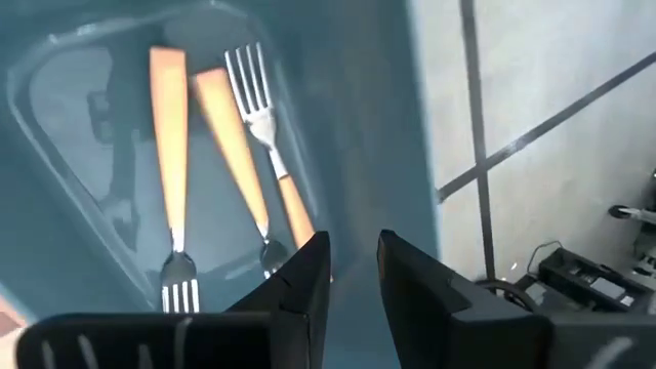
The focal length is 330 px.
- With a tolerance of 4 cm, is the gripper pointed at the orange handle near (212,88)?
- No.
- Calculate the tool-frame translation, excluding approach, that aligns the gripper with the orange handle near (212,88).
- Left 8.0 cm and up 4.1 cm.
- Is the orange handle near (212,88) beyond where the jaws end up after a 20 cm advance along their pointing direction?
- No.
